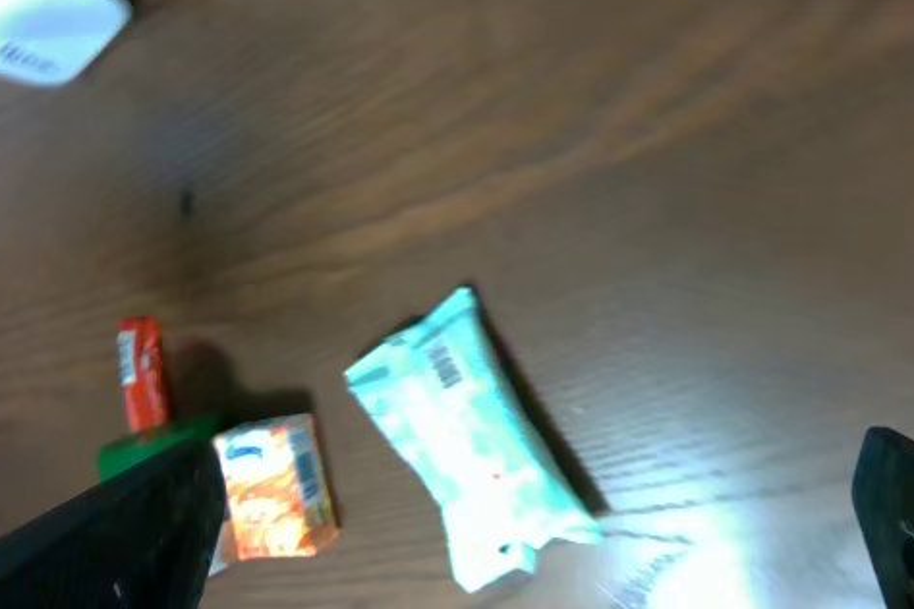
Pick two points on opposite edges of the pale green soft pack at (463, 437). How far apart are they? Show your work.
Physical size ≈ 13.4 cm
Opposite edges: (405, 328), (534, 568)
Size in the image = √((534 − 405)² + (568 − 328)²) = 272 px
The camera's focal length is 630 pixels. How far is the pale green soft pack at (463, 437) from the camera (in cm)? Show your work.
Depth = focal length × physical size / size in the image = 630 × 13.4 / 272 = 31.0 cm
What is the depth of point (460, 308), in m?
0.315
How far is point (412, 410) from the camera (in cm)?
30.9
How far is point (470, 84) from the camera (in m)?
0.307
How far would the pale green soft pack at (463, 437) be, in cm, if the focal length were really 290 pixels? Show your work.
Depth = focal length × physical size / size in the image = 290 × 13.4 / 272 = 14.3 cm
